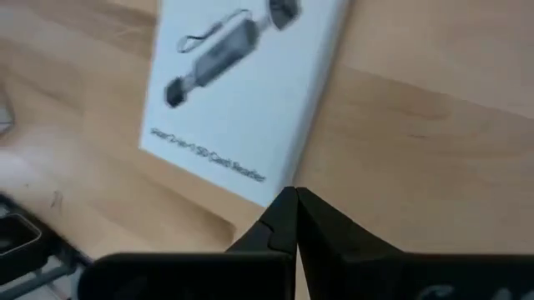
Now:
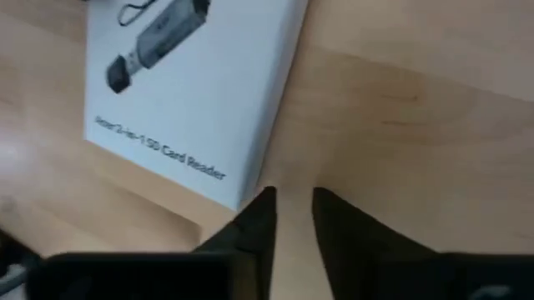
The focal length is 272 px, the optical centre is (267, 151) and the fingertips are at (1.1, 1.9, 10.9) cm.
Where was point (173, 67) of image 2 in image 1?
[226, 86]
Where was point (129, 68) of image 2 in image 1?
[186, 87]
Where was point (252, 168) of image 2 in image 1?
[287, 173]
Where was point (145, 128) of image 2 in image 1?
[196, 137]
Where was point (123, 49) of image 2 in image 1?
[180, 71]
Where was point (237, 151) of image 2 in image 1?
[278, 155]
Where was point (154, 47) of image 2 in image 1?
[211, 69]
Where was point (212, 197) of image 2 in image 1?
[251, 197]
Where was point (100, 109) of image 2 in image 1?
[157, 121]
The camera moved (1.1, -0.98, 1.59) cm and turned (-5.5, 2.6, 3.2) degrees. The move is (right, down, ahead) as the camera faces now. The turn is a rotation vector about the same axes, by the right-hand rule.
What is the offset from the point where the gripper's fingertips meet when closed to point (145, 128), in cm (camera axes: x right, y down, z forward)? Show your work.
Same point in image 1: (196, 137)
Lens distortion: small
Without the rotation = (196, 137) rotated by (5.5, -2.6, -3.2) degrees = (181, 115)
Disparity in x = 181 - 145 = 36 px
Pixels from centre = 181 - 267 = -86 px
Depth = (focal length × move right - pixels from centre × move ahead) / disparity = (272 × 1.1 - (-86) × 1.59) / 36 = (299.2 - (-136.74)) / 36 = 435.94 / 36 = 12.1 cm
Right of the camera = (x - centre x) × depth / focal length = (145 - 267) × 12.1 / 272 = -5.4 cm
Down from the camera = (y - centre y) × depth / focal length = (128 - 151) × 12.1 / 272 = -1.0 cm
Offset = (right, down, depth) - fingertips = (-5.4, -1.0, 12.1) - (1.1, 1.9, 10.9) = (-6.5, -2.9, 1.2) cm
Between the fingers? no
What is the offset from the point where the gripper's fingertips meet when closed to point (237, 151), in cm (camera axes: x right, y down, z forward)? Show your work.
Same point in image 1: (278, 155)
Lens distortion: small
Without the rotation = (278, 155) rotated by (5.5, -2.6, -3.2) degrees = (265, 129)
Disparity in x = 265 - 237 = 28 px
Pixels from centre = 265 - 267 = -2 px
Depth = (focal length × move right - pixels from centre × move ahead) / disparity = (272 × 1.1 - (-2) × 1.59) / 28 = (299.2 - (-3.18)) / 28 = 302.38 / 28 = 10.8 cm
Right of the camera = (x - centre x) × depth / focal length = (237 - 267) × 10.8 / 272 = -1.2 cm
Down from the camera = (y - centre y) × depth / focal length = (151 - 151) × 10.8 / 272 = 0.0 cm
Offset = (right, down, depth) - fingertips = (-1.2, 0.0, 10.8) - (1.1, 1.9, 10.9) = (-2.3, -1.9, -0.1) cm
Between the fingers? maybe
